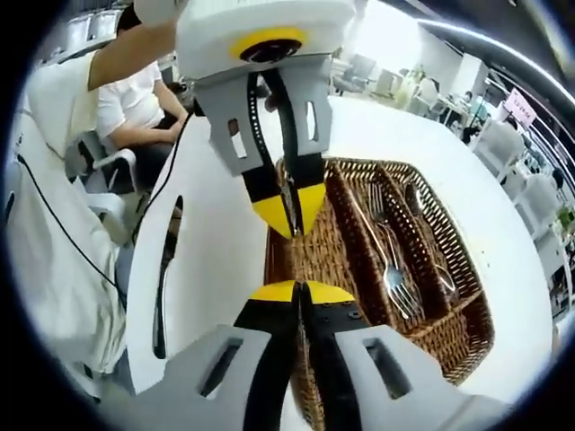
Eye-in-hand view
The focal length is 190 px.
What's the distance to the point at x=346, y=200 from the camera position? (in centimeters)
Depth: 23.3 cm.
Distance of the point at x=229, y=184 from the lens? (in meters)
Somewhere near 0.280 m.
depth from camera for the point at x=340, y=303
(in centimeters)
Maybe 8.0 cm.
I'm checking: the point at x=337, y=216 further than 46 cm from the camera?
No.
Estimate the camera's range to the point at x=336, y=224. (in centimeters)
I'd estimate 24.8 cm.
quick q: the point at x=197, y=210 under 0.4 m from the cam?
Yes.
